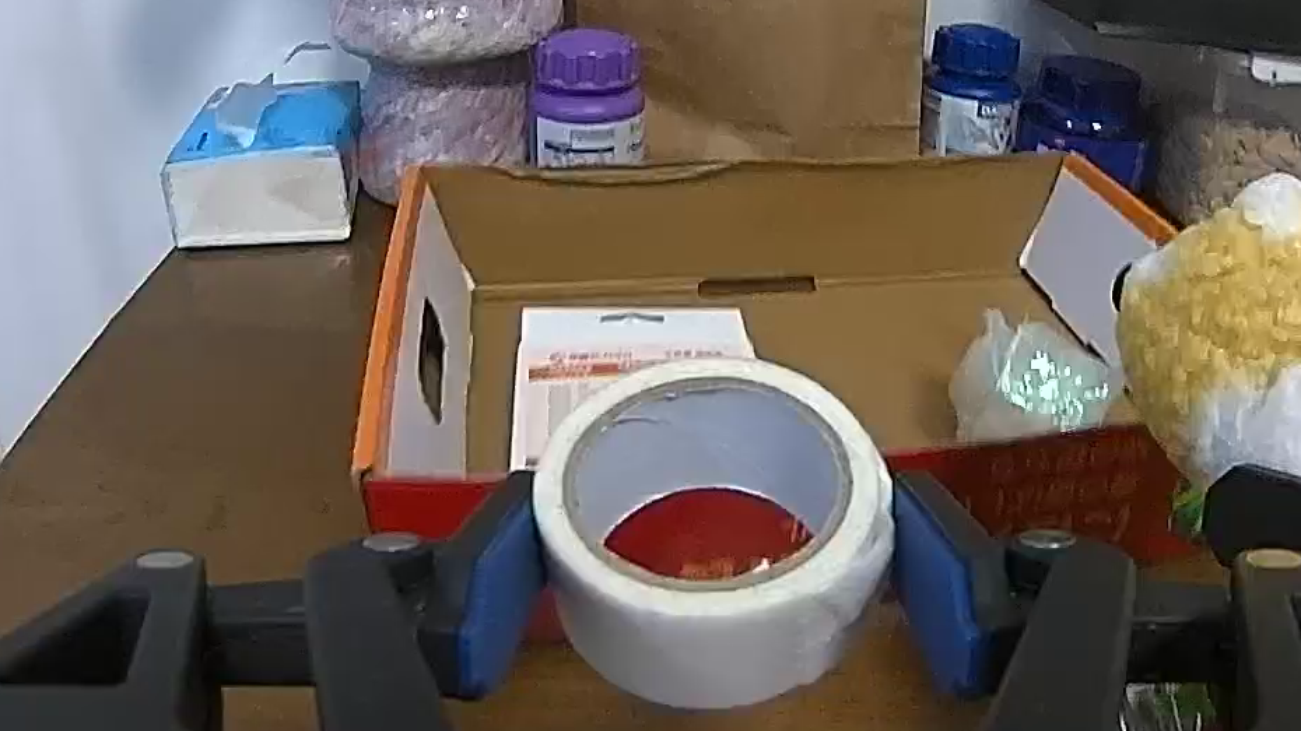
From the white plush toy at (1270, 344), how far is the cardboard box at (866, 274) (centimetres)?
35.9 centimeters
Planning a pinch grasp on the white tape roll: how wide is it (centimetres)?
4.6 centimeters
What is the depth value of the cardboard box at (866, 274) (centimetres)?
52.8 centimeters
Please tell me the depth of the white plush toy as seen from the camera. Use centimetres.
17.0 centimeters
